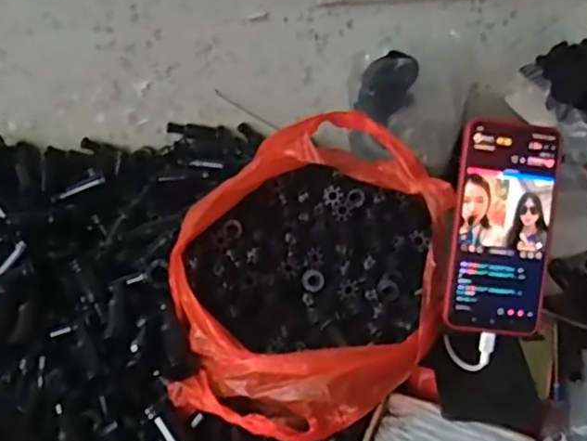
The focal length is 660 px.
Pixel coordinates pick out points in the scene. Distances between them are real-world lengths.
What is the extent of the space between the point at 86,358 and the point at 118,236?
0.474ft

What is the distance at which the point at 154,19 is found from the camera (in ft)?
2.352

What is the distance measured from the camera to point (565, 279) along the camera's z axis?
69.6 centimetres

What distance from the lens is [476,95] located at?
901mm

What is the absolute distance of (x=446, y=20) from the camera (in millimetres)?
804

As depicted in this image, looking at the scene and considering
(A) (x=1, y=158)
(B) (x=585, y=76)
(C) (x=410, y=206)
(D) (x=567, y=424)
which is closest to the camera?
(D) (x=567, y=424)

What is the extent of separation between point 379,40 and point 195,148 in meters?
0.259

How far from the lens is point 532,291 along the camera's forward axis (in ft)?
1.648

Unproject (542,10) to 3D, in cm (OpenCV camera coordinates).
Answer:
(32.1, -27.0, 83.7)

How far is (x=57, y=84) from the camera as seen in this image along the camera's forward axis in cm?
73.5

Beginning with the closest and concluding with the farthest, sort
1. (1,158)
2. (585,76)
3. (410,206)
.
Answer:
(410,206) → (1,158) → (585,76)

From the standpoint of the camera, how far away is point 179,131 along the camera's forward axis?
30.98 inches

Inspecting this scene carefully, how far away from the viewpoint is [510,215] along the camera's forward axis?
0.501 m

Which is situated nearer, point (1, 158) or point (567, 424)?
point (567, 424)

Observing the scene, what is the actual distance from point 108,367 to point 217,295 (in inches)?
3.93

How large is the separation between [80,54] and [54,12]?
48 mm

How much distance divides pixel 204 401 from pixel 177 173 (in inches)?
13.06

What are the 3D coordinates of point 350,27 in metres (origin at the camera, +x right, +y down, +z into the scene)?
(0.067, -0.228, 0.780)

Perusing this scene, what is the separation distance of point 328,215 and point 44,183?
0.319 metres

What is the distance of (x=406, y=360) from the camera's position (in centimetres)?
49.3

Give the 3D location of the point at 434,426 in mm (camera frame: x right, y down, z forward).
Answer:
(113, 165, 515)

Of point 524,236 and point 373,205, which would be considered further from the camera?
point 373,205

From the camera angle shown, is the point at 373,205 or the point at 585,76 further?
the point at 585,76
